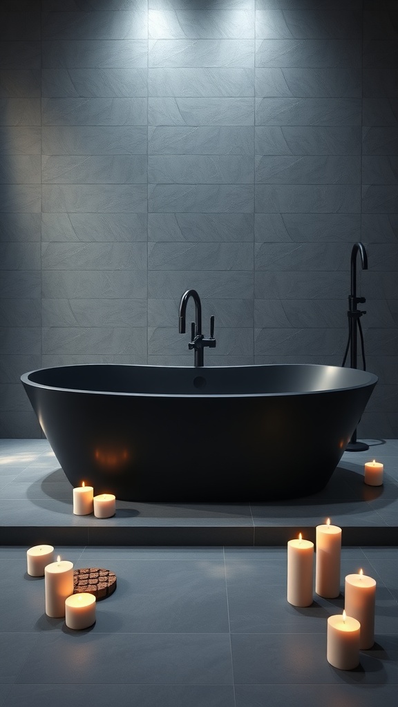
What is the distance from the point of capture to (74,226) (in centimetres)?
427

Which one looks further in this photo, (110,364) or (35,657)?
(110,364)

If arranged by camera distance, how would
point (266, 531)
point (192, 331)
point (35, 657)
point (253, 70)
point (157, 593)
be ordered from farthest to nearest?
point (253, 70), point (192, 331), point (266, 531), point (157, 593), point (35, 657)

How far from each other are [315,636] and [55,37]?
13.3 feet

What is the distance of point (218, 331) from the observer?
4.28 meters

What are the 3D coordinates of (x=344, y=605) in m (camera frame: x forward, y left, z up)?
(1.91, -0.45, -0.78)

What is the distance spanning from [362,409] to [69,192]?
256 cm

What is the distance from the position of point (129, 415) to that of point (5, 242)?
7.20ft

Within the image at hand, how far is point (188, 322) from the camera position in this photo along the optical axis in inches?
169

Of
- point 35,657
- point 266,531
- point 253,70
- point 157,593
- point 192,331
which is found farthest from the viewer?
point 253,70

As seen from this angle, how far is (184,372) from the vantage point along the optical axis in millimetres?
3658

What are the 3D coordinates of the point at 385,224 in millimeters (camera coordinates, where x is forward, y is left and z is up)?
(4230, -1279, 882)

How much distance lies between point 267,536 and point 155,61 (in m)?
3.29

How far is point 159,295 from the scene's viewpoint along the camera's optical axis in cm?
429

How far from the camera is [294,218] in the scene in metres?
4.25

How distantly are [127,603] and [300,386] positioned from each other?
190 cm

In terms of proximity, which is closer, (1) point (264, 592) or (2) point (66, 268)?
(1) point (264, 592)

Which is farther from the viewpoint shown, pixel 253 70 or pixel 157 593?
pixel 253 70

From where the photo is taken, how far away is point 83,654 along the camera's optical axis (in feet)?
5.55

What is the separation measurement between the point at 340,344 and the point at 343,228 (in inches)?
31.4

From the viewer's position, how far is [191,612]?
1939 millimetres

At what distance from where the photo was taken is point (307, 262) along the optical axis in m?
4.25

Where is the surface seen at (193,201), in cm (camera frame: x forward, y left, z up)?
(425, 4, 104)
